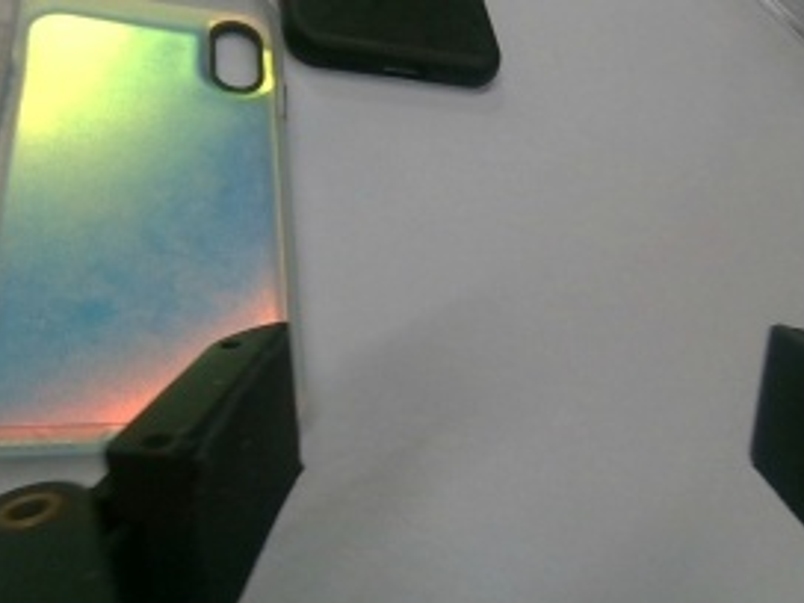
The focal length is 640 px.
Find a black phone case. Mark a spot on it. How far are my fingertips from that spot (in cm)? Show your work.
Where the fingertips would meet: at (518, 366), depth ≈ 11.2 cm
Black phone case: at (391, 36), depth ≈ 21.7 cm
Forward = object depth − fingertip depth = 21.7 − 11.2 = 10.5 cm
Right of the fingertips ≈ -3.4 cm
Down from the fingertips ≈ -11.0 cm
Distance = √(forward² + right² + down²) = √(10.5² + (-3.4)² + (-11.0)²) = 15.6 cm
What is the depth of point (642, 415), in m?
0.193
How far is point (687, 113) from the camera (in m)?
0.271
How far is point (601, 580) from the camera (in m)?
0.165
